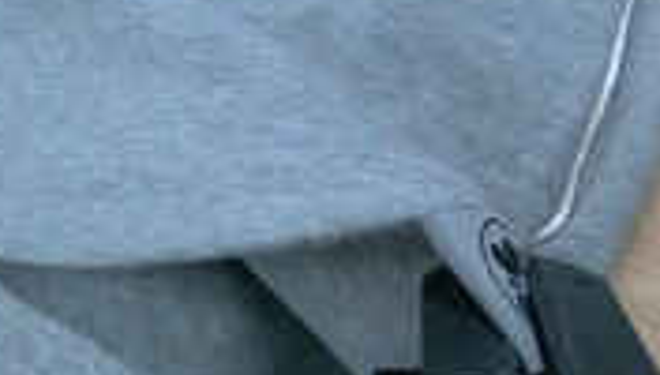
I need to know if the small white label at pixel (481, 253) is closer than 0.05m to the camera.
no
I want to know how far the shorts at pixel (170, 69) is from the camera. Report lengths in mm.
178mm
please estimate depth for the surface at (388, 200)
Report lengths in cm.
11.5cm
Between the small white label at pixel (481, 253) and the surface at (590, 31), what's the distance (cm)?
12.4cm
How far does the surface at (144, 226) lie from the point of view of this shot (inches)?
5.9in
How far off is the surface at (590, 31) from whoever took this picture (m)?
0.201m
